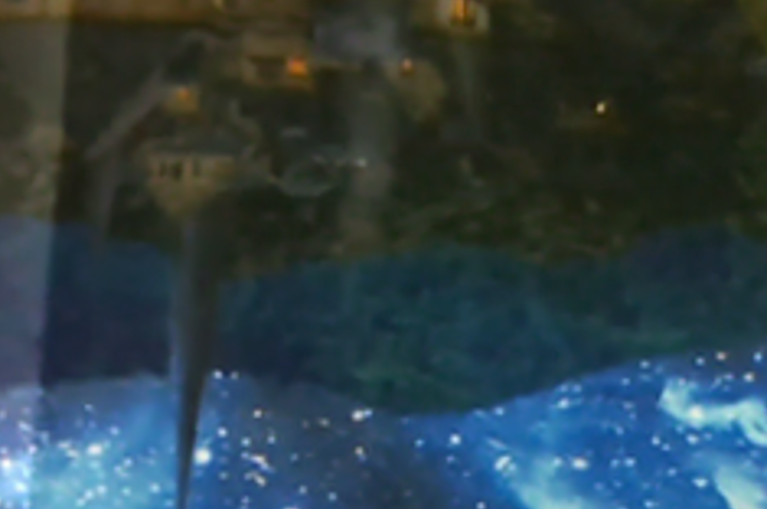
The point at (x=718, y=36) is 0.0 cm above the table.
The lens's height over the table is 31.5 cm.
